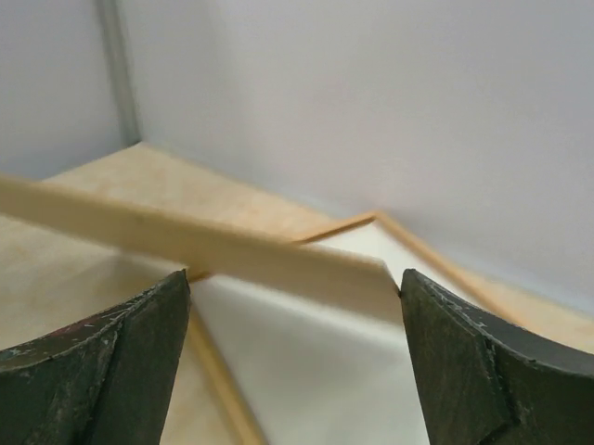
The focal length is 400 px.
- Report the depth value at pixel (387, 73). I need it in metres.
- ~0.525 metres
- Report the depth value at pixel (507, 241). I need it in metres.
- ~0.537 metres
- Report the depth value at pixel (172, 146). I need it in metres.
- ~0.823 metres
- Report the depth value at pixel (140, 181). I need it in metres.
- ~0.704 metres
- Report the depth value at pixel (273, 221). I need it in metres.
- ~0.619 metres
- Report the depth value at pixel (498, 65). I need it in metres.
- ~0.451 metres
